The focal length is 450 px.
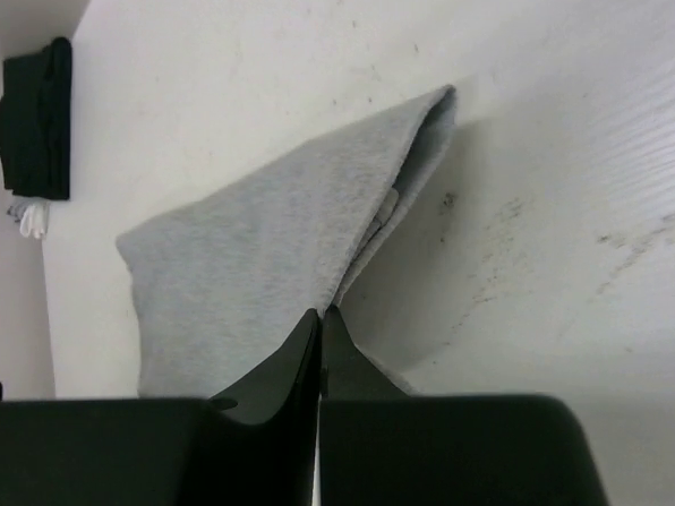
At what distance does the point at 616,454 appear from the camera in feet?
0.53

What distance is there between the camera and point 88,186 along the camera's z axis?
0.56 meters

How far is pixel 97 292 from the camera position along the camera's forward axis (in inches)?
21.39

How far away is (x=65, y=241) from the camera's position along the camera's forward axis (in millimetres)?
634

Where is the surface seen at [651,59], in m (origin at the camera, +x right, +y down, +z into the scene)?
(0.111, -0.068, 0.156)

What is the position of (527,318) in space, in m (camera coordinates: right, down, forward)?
(0.080, 0.028, 0.186)

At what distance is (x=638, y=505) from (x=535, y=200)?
0.391 feet

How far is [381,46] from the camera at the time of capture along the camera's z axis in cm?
23.9

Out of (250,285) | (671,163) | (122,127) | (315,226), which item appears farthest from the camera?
(122,127)

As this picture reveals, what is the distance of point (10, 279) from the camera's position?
0.74 metres

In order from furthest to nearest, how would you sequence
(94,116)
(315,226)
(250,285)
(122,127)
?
(94,116) → (122,127) → (250,285) → (315,226)

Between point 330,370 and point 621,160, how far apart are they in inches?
5.51

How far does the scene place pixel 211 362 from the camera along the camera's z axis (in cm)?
31.7

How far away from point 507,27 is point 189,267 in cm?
26.3

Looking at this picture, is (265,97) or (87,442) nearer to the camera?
(87,442)

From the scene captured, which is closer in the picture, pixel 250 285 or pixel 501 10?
pixel 501 10

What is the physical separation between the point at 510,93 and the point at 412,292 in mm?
102

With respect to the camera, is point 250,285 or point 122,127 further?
point 122,127

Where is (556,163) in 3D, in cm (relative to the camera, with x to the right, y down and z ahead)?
(8.8, -3.6, 17.8)

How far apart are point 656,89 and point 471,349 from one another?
123 millimetres

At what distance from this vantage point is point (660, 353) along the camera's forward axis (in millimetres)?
154

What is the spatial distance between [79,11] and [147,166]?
328 millimetres

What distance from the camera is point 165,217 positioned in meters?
0.38
